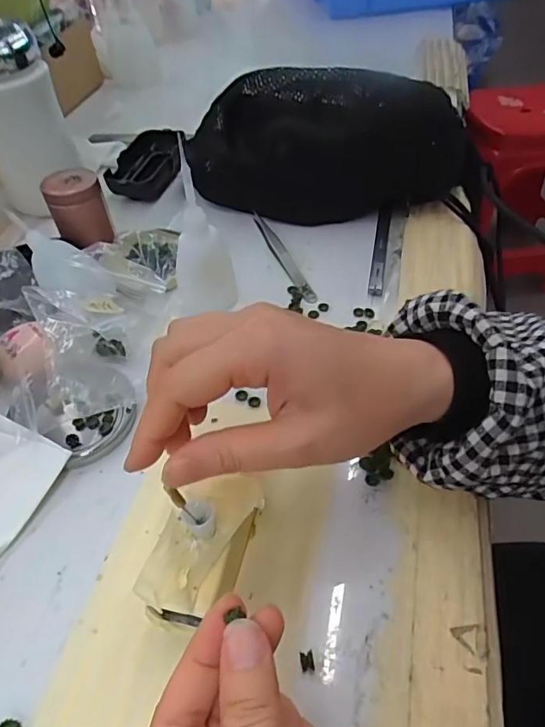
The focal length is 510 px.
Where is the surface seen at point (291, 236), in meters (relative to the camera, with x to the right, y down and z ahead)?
(0.018, -0.112, 0.462)

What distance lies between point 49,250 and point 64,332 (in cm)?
11.0

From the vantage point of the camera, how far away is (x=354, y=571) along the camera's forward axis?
254 mm

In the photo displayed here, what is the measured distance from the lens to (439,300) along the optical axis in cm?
26.1

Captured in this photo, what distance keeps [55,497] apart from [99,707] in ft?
0.38

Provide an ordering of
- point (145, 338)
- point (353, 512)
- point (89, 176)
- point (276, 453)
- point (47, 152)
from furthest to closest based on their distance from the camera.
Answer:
1. point (47, 152)
2. point (89, 176)
3. point (145, 338)
4. point (353, 512)
5. point (276, 453)

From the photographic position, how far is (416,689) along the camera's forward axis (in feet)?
0.71

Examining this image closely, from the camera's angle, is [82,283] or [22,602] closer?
[22,602]

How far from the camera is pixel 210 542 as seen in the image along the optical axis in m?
0.24

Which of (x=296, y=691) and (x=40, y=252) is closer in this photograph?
(x=296, y=691)

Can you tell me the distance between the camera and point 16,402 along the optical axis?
1.080 feet

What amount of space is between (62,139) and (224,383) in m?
0.40

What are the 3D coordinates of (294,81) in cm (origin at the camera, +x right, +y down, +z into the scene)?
(2.1, -24.7, 46.3)

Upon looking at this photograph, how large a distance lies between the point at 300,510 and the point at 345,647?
7.3 centimetres

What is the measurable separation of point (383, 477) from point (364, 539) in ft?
0.12

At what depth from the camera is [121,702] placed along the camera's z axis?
223 millimetres

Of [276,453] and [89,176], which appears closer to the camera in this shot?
[276,453]

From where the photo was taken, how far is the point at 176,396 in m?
0.21

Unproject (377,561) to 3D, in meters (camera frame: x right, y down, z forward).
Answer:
(0.055, 0.103, 0.257)

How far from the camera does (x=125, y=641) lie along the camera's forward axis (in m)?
0.24

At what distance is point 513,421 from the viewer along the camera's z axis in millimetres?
219

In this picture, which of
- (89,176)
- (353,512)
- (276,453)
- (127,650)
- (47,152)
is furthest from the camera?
(47,152)

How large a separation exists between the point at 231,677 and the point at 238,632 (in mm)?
14
